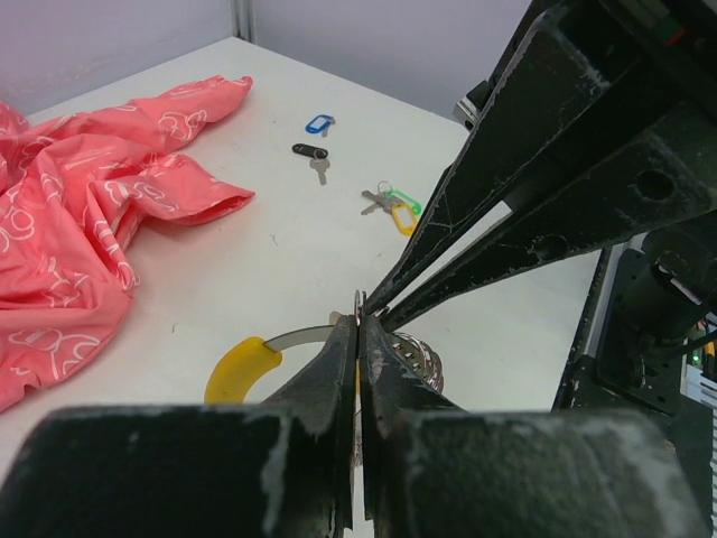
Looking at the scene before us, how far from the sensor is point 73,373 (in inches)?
12.78

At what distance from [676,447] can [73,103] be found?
0.78 meters

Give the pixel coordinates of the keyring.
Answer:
(403, 218)

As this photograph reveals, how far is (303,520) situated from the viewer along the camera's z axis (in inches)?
1.70

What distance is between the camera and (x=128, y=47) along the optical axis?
658 mm

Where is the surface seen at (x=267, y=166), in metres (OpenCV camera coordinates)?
(-0.121, -0.126, 0.540)

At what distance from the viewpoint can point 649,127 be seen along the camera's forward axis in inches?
3.64

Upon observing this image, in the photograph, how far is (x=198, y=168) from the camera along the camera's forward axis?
0.45 m

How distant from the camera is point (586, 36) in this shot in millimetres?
90

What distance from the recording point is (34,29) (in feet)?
1.79

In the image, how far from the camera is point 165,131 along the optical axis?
0.50 meters

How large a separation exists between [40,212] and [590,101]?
0.42 meters

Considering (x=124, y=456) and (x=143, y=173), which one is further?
(x=143, y=173)

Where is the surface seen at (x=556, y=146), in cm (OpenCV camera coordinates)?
(4.8, -3.1, 11.0)

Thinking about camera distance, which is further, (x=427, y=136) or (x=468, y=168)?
(x=427, y=136)

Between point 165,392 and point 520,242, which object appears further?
point 165,392

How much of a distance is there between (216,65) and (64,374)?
1.837 ft

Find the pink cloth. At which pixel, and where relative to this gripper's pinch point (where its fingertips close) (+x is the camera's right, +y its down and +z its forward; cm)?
[78, 224], offset (-23.7, -5.6, 21.2)

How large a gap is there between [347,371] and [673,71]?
91 millimetres
